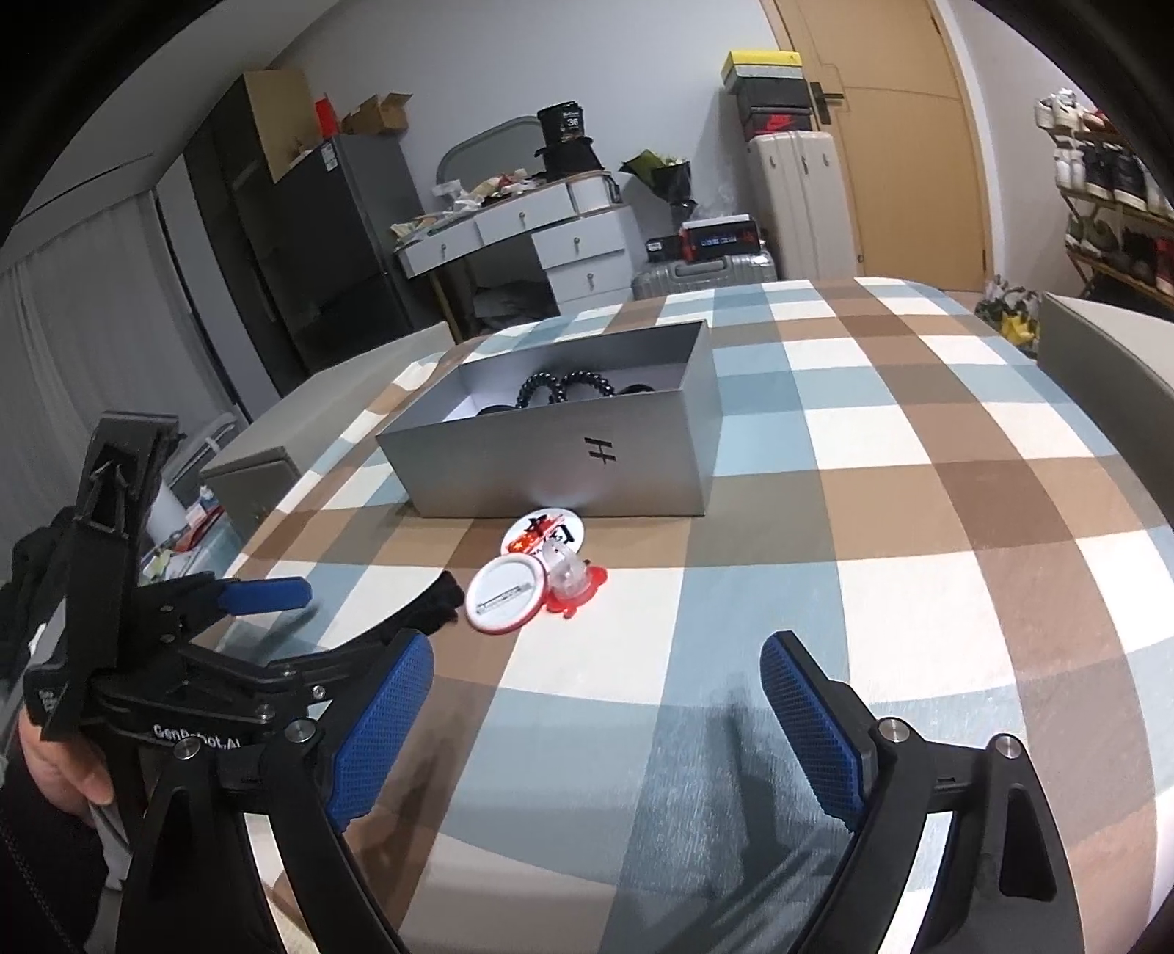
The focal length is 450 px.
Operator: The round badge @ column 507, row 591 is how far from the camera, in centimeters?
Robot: Approx. 19.5 centimeters
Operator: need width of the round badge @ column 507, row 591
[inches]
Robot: Approx. 1.6 inches
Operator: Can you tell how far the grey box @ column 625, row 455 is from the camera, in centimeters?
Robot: Approx. 19.7 centimeters
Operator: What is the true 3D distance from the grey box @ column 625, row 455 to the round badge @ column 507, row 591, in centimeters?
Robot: Approx. 7.9 centimeters
